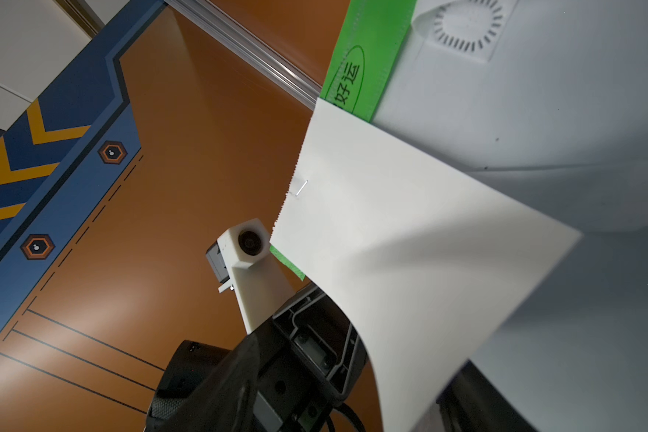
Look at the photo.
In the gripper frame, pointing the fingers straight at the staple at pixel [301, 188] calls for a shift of 2.6 cm left and 3.3 cm up.
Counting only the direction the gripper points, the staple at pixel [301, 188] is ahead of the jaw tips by 6.8 cm.
